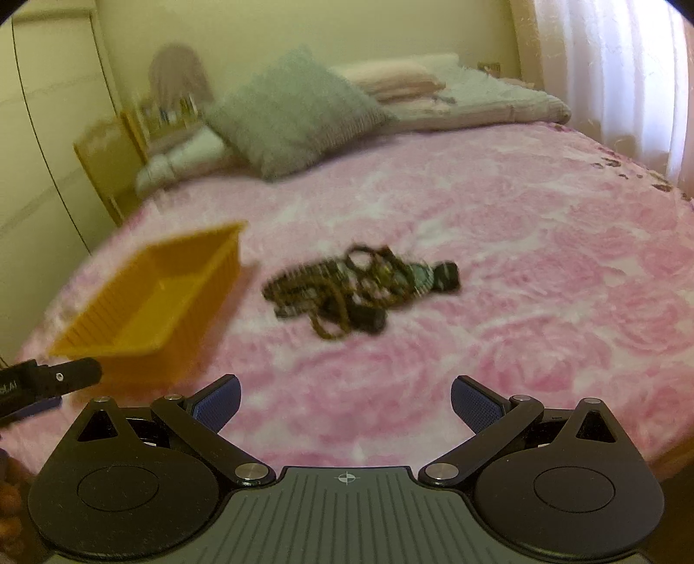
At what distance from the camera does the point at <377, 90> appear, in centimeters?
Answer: 87.3 cm
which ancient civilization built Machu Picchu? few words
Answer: The Inca
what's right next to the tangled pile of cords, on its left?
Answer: The yellow bin is to the left of the tangled pile.
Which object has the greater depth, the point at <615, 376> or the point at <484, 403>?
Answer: the point at <615, 376>
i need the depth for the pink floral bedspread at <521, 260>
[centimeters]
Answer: 35.4 cm
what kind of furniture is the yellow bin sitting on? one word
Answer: Bed
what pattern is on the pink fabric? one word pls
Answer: Floral
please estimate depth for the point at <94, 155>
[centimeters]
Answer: 110.8 cm
